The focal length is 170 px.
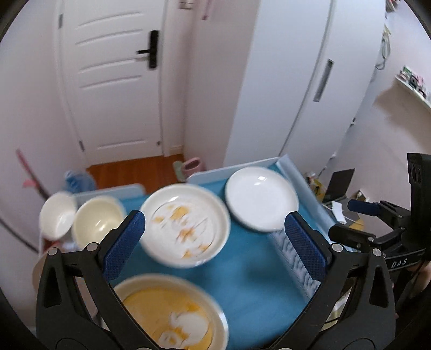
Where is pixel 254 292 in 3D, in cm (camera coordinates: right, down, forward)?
(7.1, 22.7, 23.4)

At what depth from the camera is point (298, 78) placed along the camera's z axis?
18.27 inches

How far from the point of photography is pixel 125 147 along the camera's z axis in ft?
4.274

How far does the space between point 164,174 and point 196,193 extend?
41.75 inches

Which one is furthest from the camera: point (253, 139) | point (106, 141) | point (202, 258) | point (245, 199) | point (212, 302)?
point (106, 141)

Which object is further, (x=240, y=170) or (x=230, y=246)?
(x=240, y=170)

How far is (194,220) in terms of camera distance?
1.068 ft

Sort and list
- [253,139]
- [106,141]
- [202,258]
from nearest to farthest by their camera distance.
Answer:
[202,258]
[253,139]
[106,141]

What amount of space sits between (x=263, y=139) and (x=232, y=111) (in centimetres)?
20.2

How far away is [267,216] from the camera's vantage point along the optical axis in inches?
14.00

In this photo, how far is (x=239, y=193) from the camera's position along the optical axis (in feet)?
1.266

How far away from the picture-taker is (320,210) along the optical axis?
0.362 m

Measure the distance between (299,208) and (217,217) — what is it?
22.5 cm

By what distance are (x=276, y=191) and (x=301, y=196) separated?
0.084 meters

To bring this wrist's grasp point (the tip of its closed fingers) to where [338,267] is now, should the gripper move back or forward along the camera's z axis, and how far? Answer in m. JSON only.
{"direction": "back", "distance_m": 0.080}

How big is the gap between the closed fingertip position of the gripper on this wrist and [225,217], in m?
0.206

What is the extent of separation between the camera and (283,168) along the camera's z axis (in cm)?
47.0

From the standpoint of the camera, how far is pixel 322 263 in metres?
0.059

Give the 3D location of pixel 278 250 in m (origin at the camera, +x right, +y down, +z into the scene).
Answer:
(0.134, 0.174, 0.303)

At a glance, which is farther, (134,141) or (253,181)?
(134,141)

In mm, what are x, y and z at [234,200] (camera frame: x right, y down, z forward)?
(41, 71, 360)

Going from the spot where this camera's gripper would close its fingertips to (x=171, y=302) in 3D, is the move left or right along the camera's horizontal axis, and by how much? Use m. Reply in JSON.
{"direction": "left", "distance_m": 0.069}

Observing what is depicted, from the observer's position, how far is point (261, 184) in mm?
423

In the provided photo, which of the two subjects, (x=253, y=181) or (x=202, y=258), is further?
(x=253, y=181)

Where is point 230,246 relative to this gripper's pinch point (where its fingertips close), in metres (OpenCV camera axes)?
(0.028, 0.119, 0.169)

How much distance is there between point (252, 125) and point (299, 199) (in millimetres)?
310

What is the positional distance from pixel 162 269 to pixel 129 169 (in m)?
1.277
